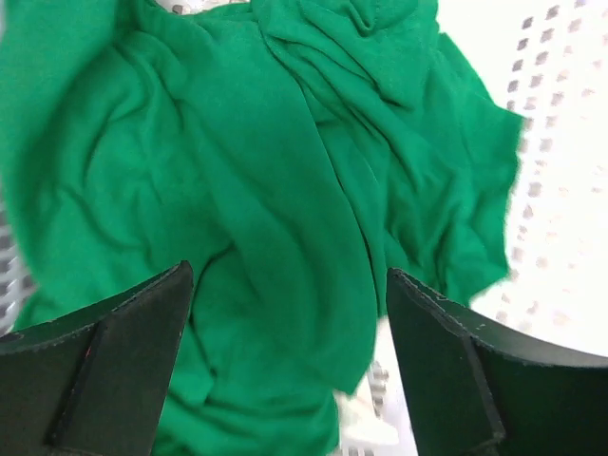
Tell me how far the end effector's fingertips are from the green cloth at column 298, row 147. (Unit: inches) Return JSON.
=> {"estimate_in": 2.1}
